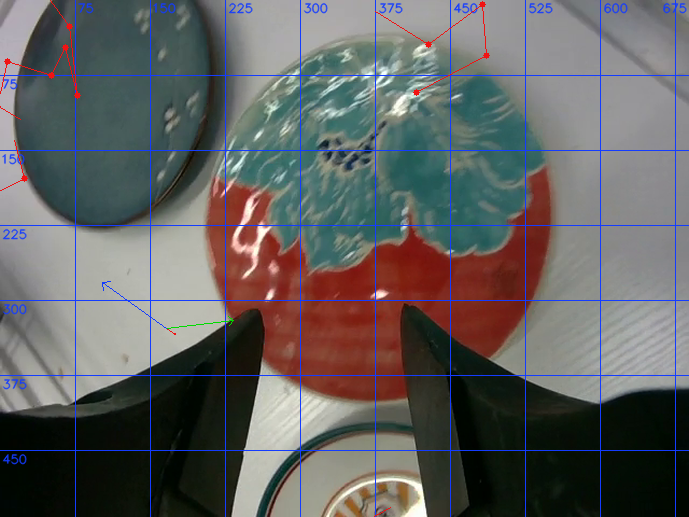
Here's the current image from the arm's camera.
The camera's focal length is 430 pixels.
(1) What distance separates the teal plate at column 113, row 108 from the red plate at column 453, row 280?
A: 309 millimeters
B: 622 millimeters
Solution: A
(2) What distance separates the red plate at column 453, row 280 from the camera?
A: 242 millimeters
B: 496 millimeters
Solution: A
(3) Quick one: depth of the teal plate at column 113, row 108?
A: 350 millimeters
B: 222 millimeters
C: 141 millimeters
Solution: A
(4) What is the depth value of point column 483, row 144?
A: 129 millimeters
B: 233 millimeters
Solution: B
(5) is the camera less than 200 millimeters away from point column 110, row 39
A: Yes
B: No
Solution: B
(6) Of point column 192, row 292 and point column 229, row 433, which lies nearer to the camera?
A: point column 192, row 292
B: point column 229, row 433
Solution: B
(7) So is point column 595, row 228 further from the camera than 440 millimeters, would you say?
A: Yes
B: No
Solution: B
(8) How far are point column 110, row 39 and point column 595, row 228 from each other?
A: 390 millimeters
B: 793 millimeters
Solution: A
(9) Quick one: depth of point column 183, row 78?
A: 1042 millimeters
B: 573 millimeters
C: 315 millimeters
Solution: C
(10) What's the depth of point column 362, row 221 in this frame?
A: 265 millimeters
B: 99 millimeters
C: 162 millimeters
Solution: A
